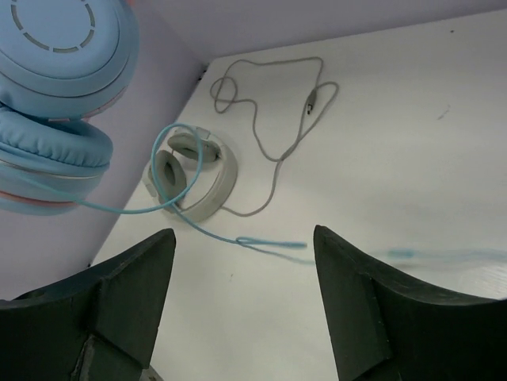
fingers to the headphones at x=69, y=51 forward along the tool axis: 71 millimetres
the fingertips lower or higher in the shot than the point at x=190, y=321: higher
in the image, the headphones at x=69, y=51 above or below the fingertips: above
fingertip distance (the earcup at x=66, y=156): 107 millimetres
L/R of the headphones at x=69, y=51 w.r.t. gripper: left
